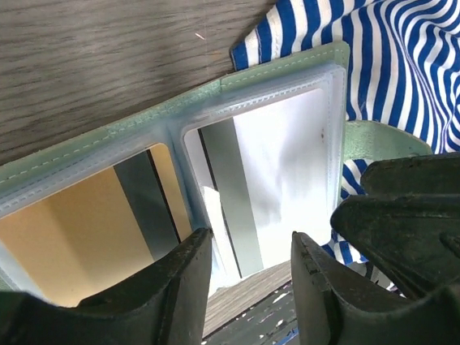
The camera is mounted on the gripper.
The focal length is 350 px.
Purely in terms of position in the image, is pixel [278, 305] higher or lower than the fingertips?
In the image, pixel [278, 305] appears lower than the fingertips.

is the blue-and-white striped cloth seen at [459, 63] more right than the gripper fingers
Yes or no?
Yes.

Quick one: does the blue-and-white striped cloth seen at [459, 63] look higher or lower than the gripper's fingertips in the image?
The blue-and-white striped cloth seen at [459, 63] is higher in the image.

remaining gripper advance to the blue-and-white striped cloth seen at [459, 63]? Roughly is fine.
9 centimetres ahead.

